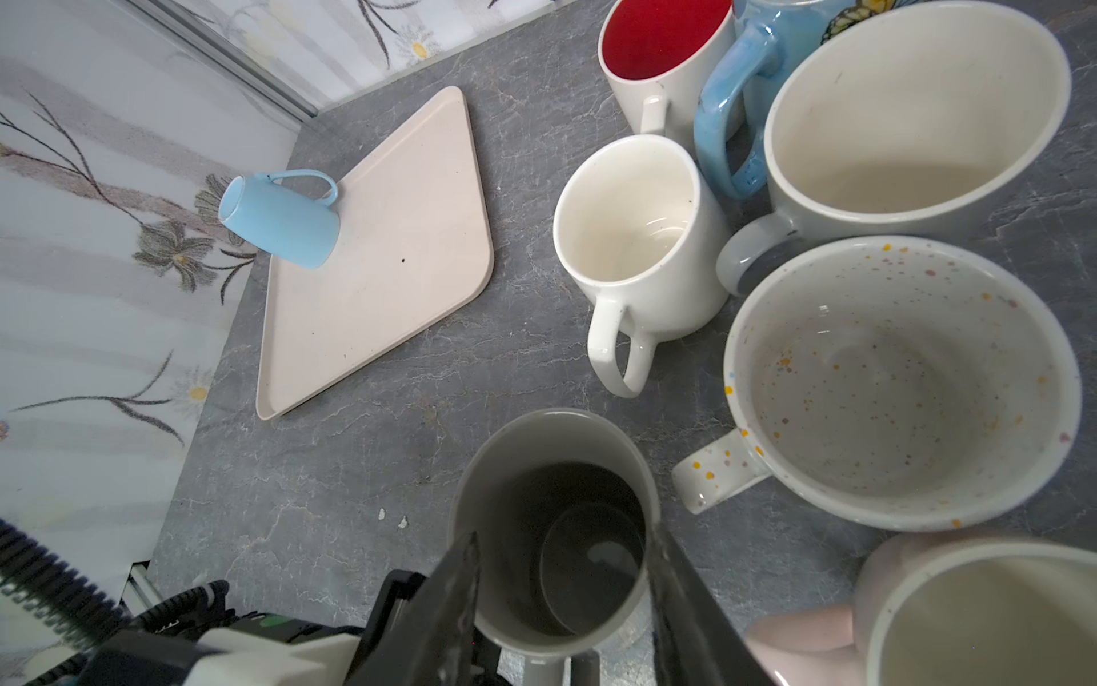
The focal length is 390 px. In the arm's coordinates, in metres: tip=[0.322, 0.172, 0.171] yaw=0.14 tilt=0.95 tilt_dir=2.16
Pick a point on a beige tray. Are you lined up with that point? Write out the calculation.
Beige tray: pixel (405, 267)
Where the gripper would land, going straight down: (701, 512)
Error right in the image ≈ -0.280 m
Error up in the image ≈ 0.222 m
Image right, in the arm's axes = (cos(yaw), sin(yaw)) = (cos(0.14), sin(0.14)) = (0.990, 0.140)
Image up, in the arm's axes = (-sin(yaw), cos(yaw)) = (-0.140, 0.990)
Move = error right × image right + error up × image up = -0.280 × (0.990, 0.140) + 0.222 × (-0.140, 0.990) = (-0.308, 0.181) m
Target = tip + move = (0.322, 0.172) + (-0.308, 0.181) = (0.014, 0.353) m
Distance to move = √((-0.308)² + 0.181²) = 0.357 m
Lined up (within 0.02 m)? 0.357 ≥ 0.02, so no
